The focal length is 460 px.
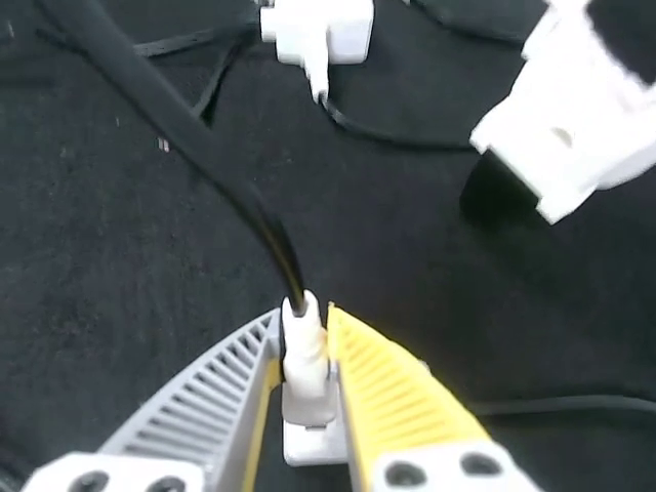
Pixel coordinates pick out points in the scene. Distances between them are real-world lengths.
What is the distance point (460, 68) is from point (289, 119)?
10.6 cm

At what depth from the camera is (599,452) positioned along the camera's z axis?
0.556ft

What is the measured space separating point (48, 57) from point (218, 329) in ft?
0.562

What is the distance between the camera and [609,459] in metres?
0.168

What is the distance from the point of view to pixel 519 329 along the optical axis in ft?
0.624

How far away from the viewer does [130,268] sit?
18.7 cm

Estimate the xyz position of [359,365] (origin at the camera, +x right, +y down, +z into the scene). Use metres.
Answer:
(0.010, 0.029, 0.107)

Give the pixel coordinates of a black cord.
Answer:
(206, 144)

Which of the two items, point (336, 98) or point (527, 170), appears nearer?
point (527, 170)

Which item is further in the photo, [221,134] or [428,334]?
[221,134]

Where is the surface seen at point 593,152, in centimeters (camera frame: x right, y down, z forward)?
(7.1, -2.2, 11.9)

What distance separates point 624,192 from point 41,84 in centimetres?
29.1

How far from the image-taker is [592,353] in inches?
7.40

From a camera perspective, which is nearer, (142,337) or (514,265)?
(142,337)

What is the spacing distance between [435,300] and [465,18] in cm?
18.6

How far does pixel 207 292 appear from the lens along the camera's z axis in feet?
0.606

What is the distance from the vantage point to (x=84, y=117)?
222 mm

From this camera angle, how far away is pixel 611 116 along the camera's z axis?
112mm
